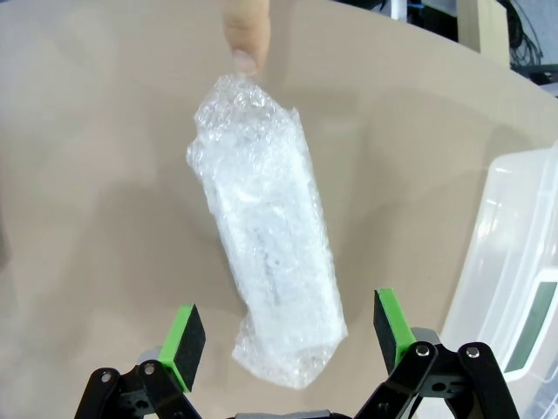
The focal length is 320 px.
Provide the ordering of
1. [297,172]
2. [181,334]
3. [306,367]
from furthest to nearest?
[306,367] → [297,172] → [181,334]

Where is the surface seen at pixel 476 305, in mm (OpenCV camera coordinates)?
(165, 77, 228)

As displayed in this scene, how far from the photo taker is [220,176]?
0.155 metres

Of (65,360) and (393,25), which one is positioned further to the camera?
(65,360)

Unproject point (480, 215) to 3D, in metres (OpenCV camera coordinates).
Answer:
(0.184, 0.000, 0.255)

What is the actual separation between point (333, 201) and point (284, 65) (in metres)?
0.111

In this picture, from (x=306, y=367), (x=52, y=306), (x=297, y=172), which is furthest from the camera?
(x=52, y=306)

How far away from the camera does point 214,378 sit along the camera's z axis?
265 millimetres

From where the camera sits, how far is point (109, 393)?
0.078 m

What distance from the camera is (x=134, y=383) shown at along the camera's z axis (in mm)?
88

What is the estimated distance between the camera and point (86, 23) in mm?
194

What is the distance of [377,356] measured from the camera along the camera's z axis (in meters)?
0.279

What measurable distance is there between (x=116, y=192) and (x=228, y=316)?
13.6 centimetres

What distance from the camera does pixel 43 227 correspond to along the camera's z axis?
222 mm

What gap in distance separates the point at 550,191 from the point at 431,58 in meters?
0.149

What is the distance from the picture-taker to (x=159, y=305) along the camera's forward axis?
0.246 meters

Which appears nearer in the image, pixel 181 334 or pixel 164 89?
pixel 181 334

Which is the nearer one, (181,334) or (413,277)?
(181,334)

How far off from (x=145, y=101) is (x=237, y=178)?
0.122 metres

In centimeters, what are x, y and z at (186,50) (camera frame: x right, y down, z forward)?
(-7.3, -12.5, 21.1)

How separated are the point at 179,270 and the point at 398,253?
184 mm

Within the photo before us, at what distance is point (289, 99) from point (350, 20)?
0.087 meters

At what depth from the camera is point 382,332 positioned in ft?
0.396
